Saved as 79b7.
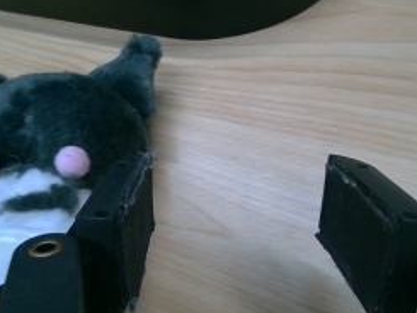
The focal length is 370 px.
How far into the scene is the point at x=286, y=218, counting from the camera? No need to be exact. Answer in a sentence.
The scene depth at the point at x=286, y=218 is 134 millimeters.
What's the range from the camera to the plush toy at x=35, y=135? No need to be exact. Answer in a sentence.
The camera is separated from the plush toy at x=35, y=135 by 120 millimeters.
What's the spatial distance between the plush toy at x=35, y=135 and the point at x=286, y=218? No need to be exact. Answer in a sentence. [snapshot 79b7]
The real-world distance between the plush toy at x=35, y=135 and the point at x=286, y=218 is approximately 91 millimeters.
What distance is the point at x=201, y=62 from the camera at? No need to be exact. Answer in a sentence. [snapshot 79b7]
Measured from the camera, the point at x=201, y=62 is 192 millimeters away.
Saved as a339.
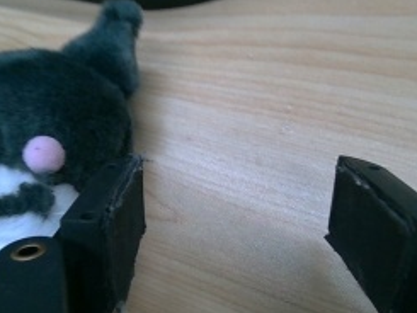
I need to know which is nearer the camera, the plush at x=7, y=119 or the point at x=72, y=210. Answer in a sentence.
Comparing the plush at x=7, y=119 and the point at x=72, y=210, the smaller distance from the camera belongs to the point at x=72, y=210.
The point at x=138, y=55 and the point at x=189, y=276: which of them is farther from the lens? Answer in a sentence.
Of the point at x=138, y=55 and the point at x=189, y=276, the one with the larger depth is the point at x=138, y=55.
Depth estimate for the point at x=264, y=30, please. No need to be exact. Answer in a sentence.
The camera's distance to the point at x=264, y=30 comes out to 172 millimeters.
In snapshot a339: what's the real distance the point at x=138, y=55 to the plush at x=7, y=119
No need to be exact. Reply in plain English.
Straight-line distance, the point at x=138, y=55 to the plush at x=7, y=119: 84 millimeters.
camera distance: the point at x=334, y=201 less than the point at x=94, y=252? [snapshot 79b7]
No
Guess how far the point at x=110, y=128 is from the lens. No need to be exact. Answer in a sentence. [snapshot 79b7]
The scene depth at the point at x=110, y=128 is 114 millimeters.
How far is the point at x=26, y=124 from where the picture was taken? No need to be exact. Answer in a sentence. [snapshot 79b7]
The range from the camera to the point at x=26, y=124 is 121 millimeters.
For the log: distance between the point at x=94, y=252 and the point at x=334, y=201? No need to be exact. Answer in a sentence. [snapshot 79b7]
The direct distance between the point at x=94, y=252 and the point at x=334, y=201 works out to 59 millimeters.
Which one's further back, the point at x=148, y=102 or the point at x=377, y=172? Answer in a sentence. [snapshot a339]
Checking the point at x=148, y=102 against the point at x=377, y=172, the farther from the camera turns out to be the point at x=148, y=102.
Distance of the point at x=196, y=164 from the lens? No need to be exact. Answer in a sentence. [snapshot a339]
The camera is separated from the point at x=196, y=164 by 141 millimeters.
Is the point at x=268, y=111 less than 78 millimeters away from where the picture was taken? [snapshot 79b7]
No
